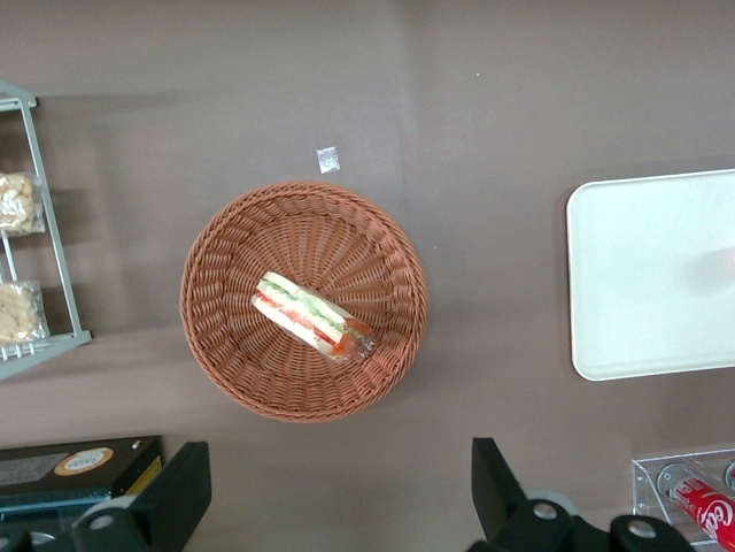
1. Point to the basket, then give the depth in millimeters. Not visible? Then just say "NOT_FOUND".
column 230, row 357, 569 millimetres
